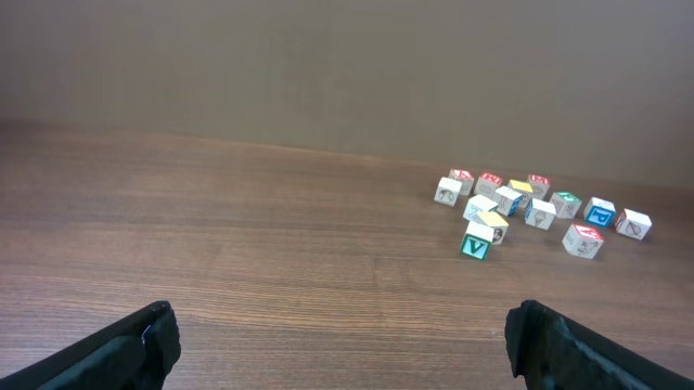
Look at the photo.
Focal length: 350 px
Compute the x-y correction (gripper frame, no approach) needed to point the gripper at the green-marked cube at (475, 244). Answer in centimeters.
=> right by 14.9 centimeters; down by 15.8 centimeters
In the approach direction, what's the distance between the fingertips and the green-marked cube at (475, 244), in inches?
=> 10.7 inches
